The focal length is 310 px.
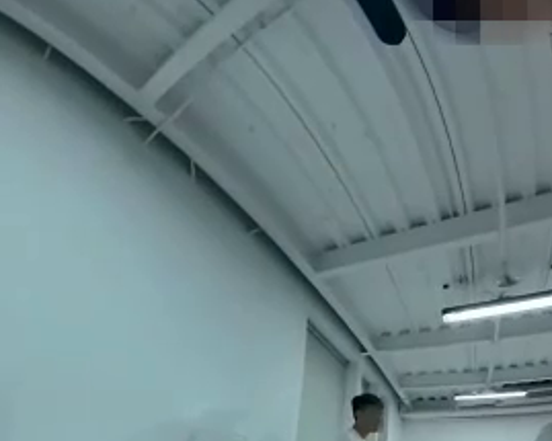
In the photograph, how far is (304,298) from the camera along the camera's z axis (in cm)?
301.8

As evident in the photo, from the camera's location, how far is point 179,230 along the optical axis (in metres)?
1.829

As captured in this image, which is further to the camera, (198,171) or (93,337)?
(198,171)

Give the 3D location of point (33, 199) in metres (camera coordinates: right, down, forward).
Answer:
(-1.005, -0.157, 1.101)

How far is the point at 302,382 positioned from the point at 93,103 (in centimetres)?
282.7

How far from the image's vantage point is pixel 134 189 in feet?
5.387

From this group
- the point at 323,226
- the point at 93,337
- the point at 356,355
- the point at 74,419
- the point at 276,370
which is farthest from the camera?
the point at 356,355

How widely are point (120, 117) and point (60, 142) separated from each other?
0.497 metres

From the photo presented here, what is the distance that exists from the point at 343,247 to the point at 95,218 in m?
2.130

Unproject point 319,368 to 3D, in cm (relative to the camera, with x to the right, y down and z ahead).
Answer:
(54.2, 154.5, 323.4)

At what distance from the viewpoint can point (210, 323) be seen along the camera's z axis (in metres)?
1.766

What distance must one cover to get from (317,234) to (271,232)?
0.491 m

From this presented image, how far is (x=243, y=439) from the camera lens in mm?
1232

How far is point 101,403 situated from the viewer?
3.239 ft

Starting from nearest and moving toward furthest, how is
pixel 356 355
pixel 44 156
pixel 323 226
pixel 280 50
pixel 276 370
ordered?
pixel 44 156
pixel 280 50
pixel 276 370
pixel 323 226
pixel 356 355

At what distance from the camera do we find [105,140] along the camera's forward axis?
63.00 inches

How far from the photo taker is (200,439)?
3.981 ft

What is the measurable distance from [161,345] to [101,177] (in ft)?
3.086

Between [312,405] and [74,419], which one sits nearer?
[74,419]

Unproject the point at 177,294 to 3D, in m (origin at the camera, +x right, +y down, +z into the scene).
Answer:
(-0.526, 0.393, 1.620)

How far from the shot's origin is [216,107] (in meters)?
1.992

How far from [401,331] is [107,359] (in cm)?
384.7

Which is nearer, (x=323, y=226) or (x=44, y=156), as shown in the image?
(x=44, y=156)
